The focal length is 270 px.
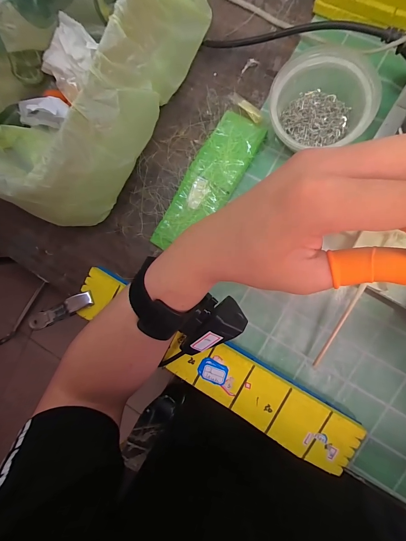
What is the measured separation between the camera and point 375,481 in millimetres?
292

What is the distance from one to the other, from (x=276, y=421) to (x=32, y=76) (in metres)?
0.474

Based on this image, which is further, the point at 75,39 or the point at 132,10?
the point at 75,39

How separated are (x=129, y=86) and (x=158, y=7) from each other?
7.6 centimetres

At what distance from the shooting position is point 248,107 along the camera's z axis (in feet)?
0.999

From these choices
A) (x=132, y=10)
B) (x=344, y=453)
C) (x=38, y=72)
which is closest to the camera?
(x=132, y=10)

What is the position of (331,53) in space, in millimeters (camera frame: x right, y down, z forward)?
(122, -207, 257)

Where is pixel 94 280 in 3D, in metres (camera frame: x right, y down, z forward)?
(-0.132, 0.013, 0.329)

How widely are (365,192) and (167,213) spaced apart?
240mm

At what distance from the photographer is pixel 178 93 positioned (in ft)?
1.099

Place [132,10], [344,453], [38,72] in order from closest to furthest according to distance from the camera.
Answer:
[132,10] → [344,453] → [38,72]

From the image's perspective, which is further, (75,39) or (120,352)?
(75,39)

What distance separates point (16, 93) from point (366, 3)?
1.282 feet

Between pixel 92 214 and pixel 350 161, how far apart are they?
0.938 feet

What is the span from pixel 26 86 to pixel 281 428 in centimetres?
46.9

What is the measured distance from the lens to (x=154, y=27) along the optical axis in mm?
266

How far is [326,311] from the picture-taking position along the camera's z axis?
0.304 metres

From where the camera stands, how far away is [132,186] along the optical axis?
344 mm

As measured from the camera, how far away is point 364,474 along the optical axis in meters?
0.294

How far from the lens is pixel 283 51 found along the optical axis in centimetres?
32.1

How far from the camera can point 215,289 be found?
12.39 inches

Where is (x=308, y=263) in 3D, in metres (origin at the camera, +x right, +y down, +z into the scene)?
(0.059, -0.004, 0.152)

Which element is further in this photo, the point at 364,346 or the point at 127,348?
the point at 364,346
